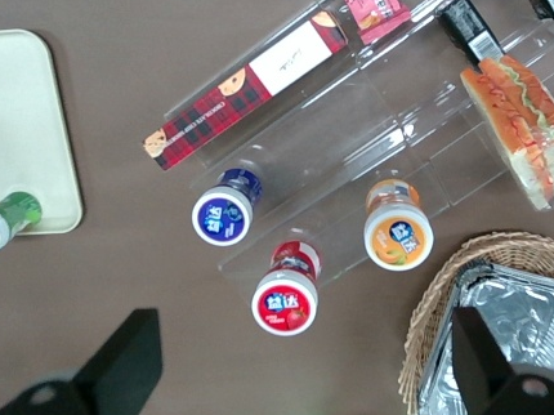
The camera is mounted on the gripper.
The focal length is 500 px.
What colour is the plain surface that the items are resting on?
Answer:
Brown
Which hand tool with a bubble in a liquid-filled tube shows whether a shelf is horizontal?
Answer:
A spirit level
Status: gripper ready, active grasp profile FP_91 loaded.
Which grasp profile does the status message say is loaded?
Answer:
FP_91
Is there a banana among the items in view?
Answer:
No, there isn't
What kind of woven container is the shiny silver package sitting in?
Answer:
Basket
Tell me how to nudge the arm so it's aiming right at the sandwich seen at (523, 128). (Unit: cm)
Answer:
14.2 cm to the right and 3.6 cm up, roughly.
